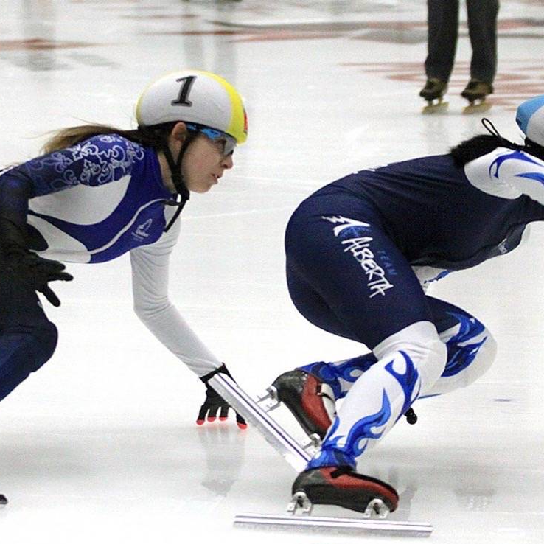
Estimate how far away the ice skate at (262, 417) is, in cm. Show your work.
Opposite edges: (216, 373), (307, 463)
True size ≈ 29.6 cm
Size in pixels = √((307 − 216)² + (463 − 373)²) = 128 px
Focal length ≈ 3140 px
Depth = focal length × true size ÷ size in pixels = 3140 × 29.6 ÷ 128 = 726.1 cm
